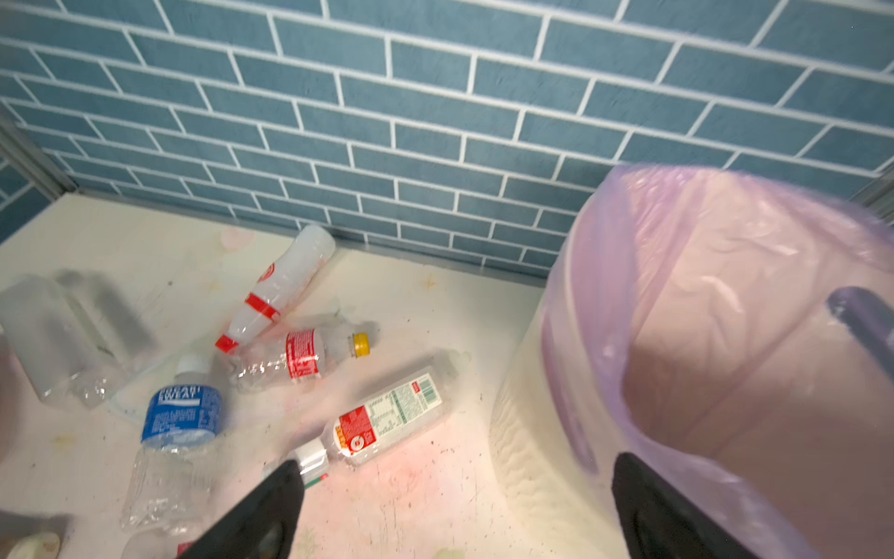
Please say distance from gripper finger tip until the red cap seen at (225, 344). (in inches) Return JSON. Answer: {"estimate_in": 17.3}
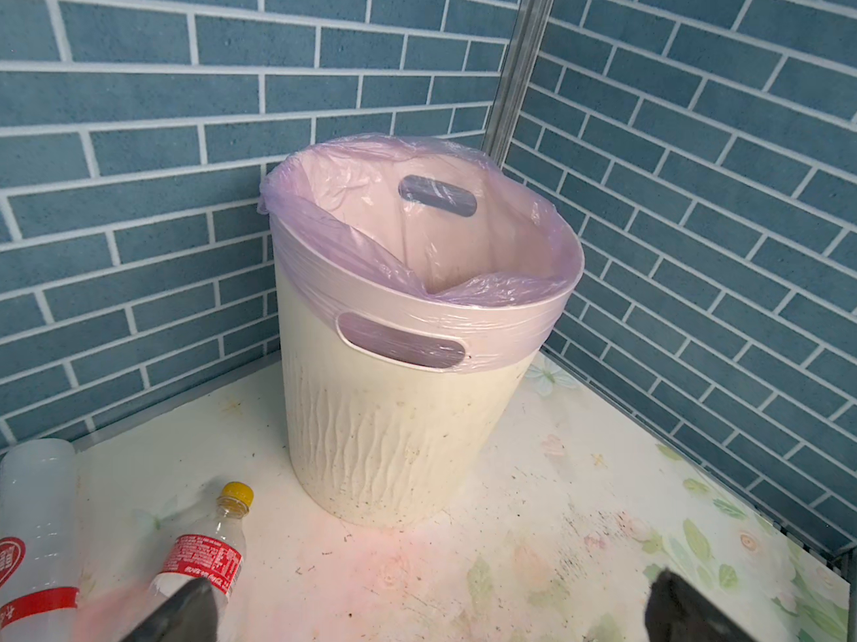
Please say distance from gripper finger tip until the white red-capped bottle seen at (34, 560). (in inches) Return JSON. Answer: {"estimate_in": 16.6}
